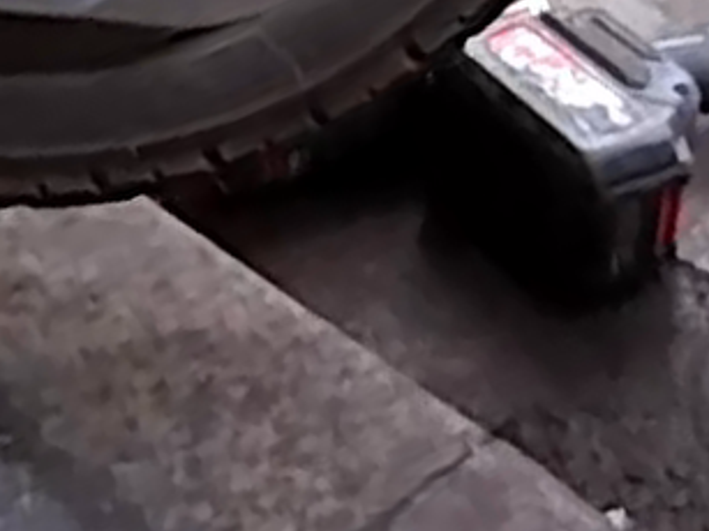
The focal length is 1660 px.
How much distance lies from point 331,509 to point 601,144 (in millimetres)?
188

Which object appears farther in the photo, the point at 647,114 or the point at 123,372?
the point at 647,114

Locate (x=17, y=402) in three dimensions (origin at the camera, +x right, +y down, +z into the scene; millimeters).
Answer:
(-110, 45, 546)

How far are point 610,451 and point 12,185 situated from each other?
229mm

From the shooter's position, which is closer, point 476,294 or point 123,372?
point 123,372

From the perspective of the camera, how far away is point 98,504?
1.678 feet

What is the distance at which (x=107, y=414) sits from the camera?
0.540 metres

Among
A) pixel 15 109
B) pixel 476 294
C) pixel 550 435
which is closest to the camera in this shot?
pixel 15 109

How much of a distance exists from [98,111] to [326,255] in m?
0.174

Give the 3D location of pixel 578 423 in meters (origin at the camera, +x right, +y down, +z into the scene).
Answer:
(0.082, 0.058, 0.603)

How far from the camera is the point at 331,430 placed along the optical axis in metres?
0.535

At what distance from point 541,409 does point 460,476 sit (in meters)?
0.100

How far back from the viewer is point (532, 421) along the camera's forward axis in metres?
0.607

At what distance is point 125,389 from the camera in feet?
1.803

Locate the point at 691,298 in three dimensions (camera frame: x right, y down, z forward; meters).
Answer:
(0.134, 0.013, 0.656)

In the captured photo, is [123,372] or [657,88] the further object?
[657,88]

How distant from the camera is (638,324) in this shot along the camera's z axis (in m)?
0.643

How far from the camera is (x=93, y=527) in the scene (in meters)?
0.505

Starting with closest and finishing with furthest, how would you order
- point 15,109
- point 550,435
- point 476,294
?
point 15,109, point 550,435, point 476,294

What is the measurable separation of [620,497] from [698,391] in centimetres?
6.4

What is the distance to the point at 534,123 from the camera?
63.0cm

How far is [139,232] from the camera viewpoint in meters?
0.609
